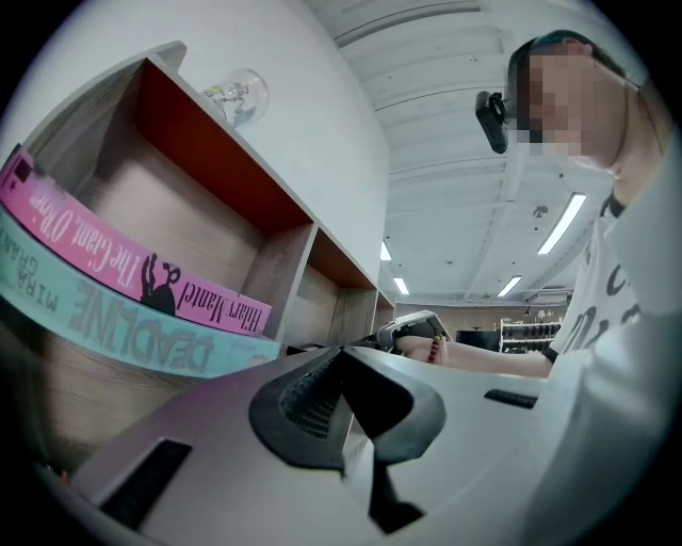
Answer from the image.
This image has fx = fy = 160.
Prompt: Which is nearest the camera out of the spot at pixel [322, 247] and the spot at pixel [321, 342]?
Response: spot at pixel [322, 247]

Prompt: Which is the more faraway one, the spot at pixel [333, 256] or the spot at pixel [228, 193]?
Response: spot at pixel [333, 256]

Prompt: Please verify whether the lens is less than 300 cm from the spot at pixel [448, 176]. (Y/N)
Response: Y

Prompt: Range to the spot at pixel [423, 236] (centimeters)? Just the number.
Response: 246.8

